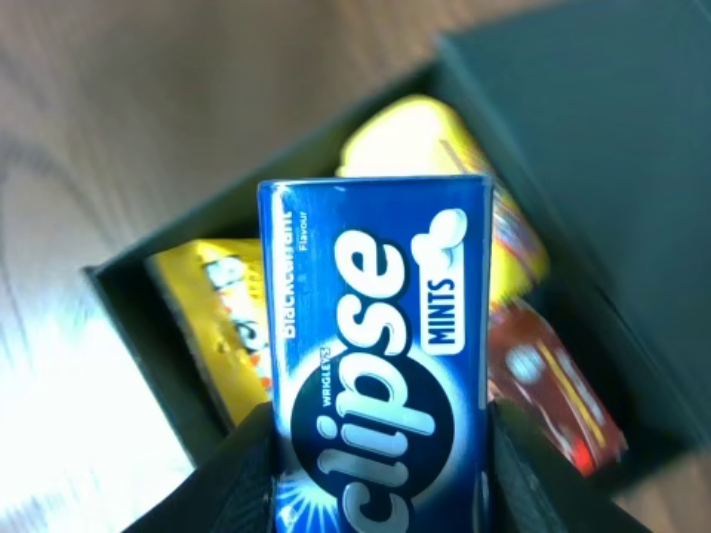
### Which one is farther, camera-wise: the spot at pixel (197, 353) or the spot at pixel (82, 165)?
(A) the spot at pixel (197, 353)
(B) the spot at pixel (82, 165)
B

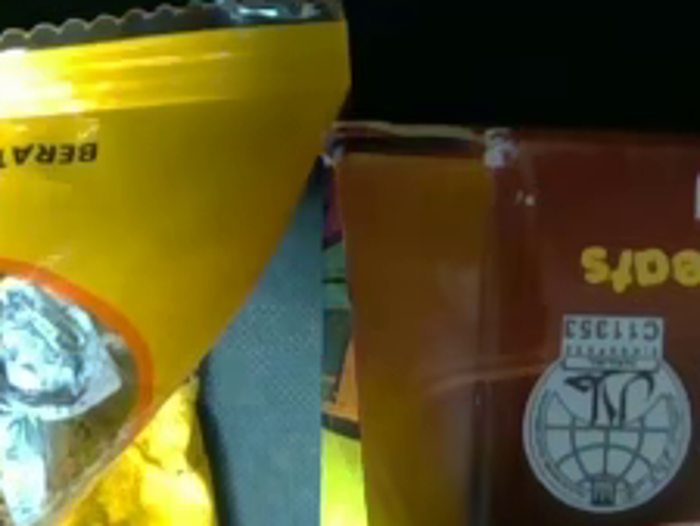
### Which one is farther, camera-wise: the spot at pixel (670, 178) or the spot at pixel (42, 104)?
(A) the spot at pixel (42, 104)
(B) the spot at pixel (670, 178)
A

